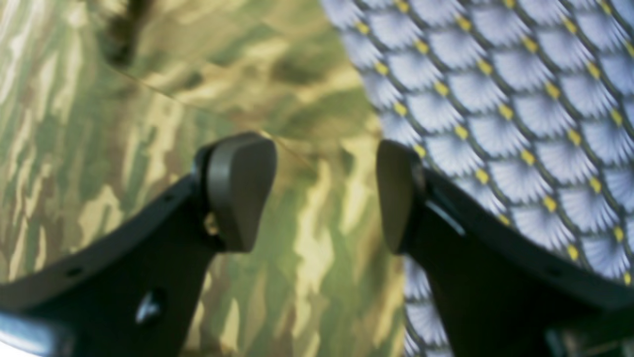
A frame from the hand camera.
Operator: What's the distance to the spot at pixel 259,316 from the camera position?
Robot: 0.188 m
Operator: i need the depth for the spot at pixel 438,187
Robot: 0.080 m
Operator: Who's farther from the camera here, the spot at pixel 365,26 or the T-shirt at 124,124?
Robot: the T-shirt at 124,124
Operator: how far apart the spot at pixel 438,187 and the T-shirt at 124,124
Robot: 0.231 m
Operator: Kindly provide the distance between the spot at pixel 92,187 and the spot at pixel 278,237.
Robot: 0.156 m
